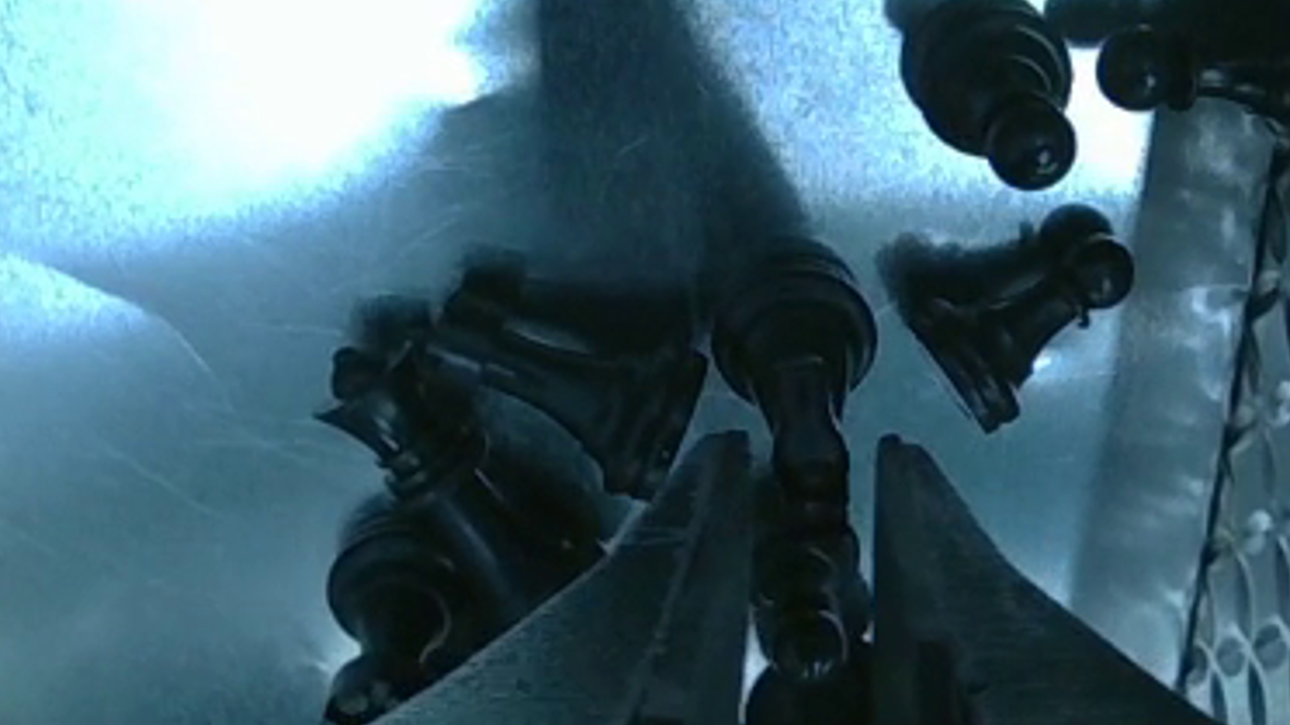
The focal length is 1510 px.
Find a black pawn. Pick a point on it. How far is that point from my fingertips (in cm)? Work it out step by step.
Where the fingertips would meet: pixel (807, 465), depth ≈ 14.9 cm
Black pawn: pixel (983, 64), depth ≈ 14.8 cm
Forward = object depth - fingertip depth = 14.8 - 14.9 = -0.1 cm
Right of the fingertips ≈ 1.7 cm
Down from the fingertips ≈ -3.9 cm
Total distance = sqrt(forward^2 + right^2 + down^2) = sqrt((-0.1)^2 + 1.7^2 + (-3.9)^2) = 4.3 cm
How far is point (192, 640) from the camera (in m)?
0.180
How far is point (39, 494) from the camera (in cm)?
16.9
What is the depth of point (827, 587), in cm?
16.5
